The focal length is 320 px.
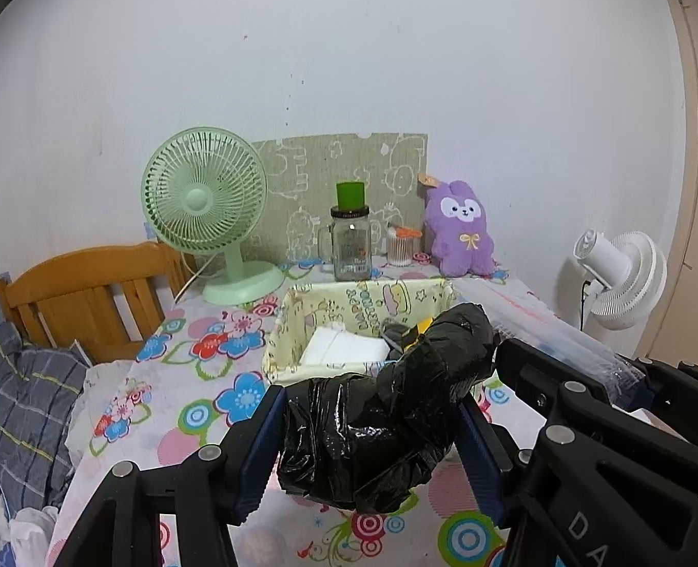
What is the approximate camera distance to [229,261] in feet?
1.947

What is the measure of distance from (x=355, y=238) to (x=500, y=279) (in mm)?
303

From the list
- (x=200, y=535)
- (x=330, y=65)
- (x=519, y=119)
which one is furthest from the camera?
(x=519, y=119)

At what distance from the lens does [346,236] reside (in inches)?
22.60

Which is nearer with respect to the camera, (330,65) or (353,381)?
(353,381)

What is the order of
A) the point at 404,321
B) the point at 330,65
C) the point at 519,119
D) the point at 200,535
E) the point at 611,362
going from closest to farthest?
the point at 200,535 → the point at 611,362 → the point at 404,321 → the point at 330,65 → the point at 519,119

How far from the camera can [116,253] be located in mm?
643

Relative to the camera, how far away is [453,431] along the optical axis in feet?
0.291

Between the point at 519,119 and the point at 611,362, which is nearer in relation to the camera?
the point at 611,362

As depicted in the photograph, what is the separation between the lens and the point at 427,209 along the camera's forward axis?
654 millimetres

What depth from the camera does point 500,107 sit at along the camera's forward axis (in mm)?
603

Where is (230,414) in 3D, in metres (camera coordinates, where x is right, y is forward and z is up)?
(-0.138, 0.323, -0.148)

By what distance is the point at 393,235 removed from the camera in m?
0.645

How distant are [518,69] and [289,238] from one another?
27.75 inches

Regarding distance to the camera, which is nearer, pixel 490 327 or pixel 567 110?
pixel 490 327

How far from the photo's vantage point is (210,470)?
0.064 m

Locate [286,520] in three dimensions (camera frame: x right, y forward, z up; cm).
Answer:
(-5.7, 20.9, -19.8)

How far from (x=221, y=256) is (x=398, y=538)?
27.43 inches

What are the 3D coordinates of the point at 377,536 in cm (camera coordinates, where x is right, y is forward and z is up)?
(2.0, 19.3, -20.2)

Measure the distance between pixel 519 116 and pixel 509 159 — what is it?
12.1cm

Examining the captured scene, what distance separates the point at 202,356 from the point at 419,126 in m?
0.617

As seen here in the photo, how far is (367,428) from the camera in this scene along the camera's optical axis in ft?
0.278

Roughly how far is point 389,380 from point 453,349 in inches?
0.88
